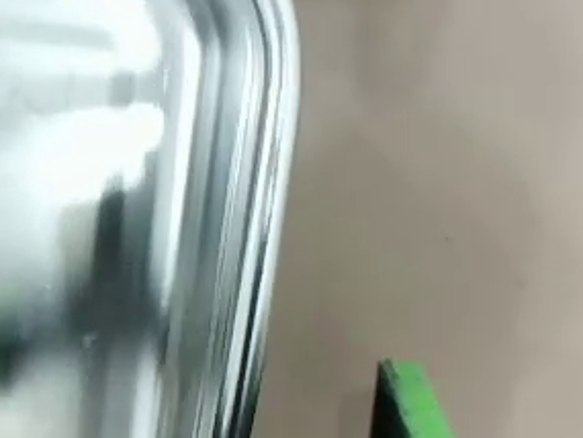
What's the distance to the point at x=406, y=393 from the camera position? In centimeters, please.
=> 12.6
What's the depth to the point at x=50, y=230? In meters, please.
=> 0.142
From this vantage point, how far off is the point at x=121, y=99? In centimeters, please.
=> 13.7
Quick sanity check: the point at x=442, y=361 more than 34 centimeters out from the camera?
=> No
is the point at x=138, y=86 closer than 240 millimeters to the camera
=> Yes
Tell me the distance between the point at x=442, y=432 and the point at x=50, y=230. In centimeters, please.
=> 8.3
